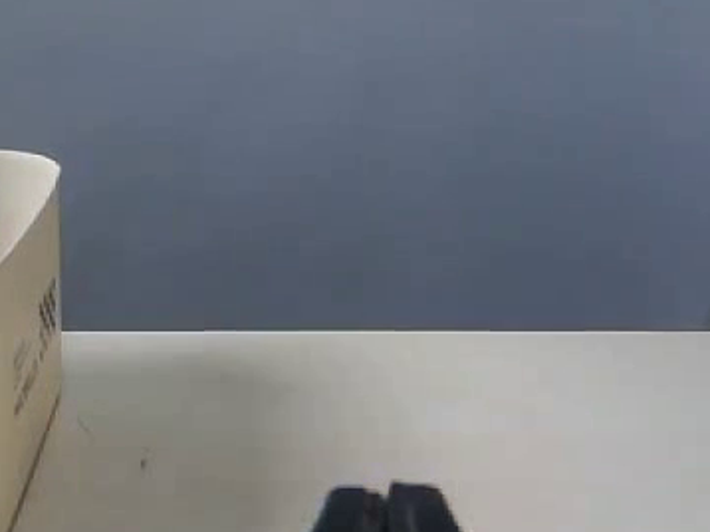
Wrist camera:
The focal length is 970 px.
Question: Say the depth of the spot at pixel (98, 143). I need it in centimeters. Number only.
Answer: 94.9

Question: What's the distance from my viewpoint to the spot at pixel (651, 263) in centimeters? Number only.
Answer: 104.0

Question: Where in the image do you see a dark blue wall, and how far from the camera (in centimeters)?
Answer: (395, 80), 94.8 cm

